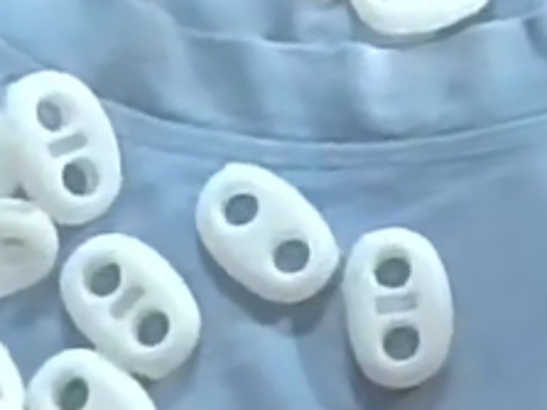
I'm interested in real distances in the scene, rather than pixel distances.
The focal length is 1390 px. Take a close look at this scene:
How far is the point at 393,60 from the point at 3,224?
0.200ft

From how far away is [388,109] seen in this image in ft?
0.674

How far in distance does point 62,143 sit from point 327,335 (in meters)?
0.047

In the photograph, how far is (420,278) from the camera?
0.645ft

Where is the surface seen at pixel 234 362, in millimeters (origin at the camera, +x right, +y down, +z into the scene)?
(-5, 22, 203)

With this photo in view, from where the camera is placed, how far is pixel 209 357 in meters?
0.204

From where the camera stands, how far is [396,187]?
0.670 feet

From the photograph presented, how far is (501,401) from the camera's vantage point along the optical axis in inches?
7.76

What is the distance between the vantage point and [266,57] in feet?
0.689

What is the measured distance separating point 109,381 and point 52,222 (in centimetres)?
2.5

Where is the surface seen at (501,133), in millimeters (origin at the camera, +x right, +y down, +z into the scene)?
(34, -10, 204)

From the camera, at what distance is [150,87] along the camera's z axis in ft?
0.697

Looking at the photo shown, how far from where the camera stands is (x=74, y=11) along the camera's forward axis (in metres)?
0.217

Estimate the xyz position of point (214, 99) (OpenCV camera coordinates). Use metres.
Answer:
(-0.009, -0.016, 0.211)

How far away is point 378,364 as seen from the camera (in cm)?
19.6

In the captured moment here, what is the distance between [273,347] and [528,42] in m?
0.058
